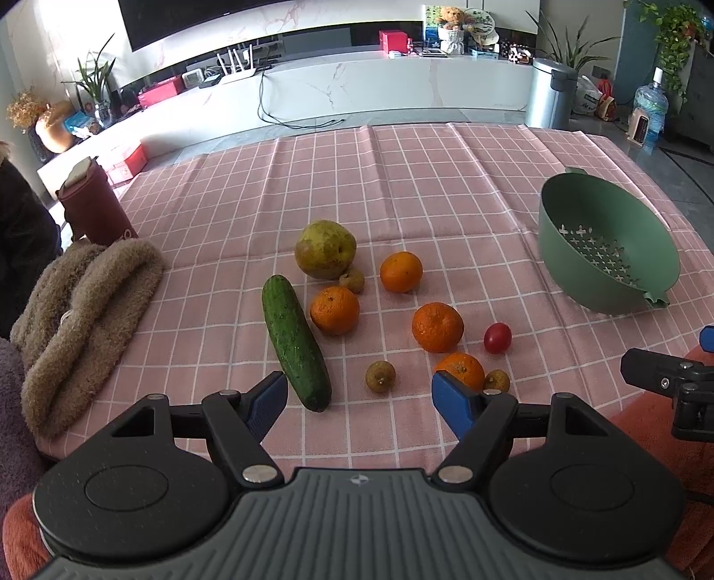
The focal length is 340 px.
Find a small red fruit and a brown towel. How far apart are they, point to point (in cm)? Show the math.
Small red fruit: at (496, 339), depth ≈ 28.5 cm
Brown towel: at (100, 288), depth ≈ 30.4 cm
Difference across the image ≈ 42.9 cm
Depth difference = 30.4 − 28.5 = 1.9 cm
Distance = √(difference across the image² + depth difference²) = √(42.9² + 1.9²) = 42.9 cm
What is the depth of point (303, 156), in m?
0.544
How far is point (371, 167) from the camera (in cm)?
50.0
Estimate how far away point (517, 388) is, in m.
0.274
